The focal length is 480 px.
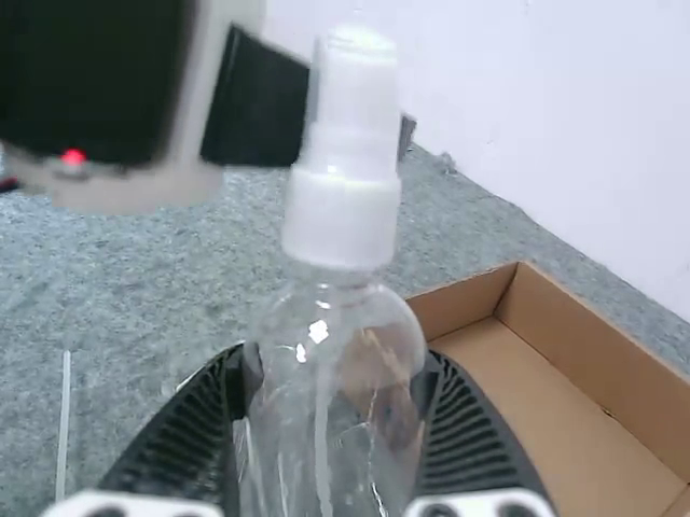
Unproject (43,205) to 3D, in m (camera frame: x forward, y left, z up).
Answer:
(0.328, 0.209, 0.036)

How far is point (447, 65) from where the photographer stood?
1.878ft

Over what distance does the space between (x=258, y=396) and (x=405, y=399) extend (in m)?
0.033

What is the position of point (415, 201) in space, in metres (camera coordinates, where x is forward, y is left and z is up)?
(0.503, -0.063, 0.059)

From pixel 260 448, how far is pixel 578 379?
0.876 feet

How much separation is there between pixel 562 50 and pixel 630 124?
0.098m

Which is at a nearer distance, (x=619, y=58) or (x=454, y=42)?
(x=619, y=58)

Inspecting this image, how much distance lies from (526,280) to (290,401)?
0.269 m

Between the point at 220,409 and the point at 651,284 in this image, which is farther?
the point at 651,284

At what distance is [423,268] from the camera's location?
0.413m

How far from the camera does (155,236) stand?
0.329m

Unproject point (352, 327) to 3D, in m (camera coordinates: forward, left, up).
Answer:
(0.102, 0.001, -0.015)

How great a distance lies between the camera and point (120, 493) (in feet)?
0.244

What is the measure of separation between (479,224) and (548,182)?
91mm

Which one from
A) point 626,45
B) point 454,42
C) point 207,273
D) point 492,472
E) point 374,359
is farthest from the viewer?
point 454,42

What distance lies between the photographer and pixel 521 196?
1.762 feet

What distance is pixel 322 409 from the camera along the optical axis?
10.5 centimetres

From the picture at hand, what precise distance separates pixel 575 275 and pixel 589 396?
17.6 cm

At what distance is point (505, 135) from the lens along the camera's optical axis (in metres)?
0.537

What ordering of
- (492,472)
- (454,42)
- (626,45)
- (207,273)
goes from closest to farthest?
(492,472) < (207,273) < (626,45) < (454,42)

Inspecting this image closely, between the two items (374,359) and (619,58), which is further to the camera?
(619,58)

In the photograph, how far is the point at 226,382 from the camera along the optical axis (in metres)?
0.108

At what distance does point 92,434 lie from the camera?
0.216 metres
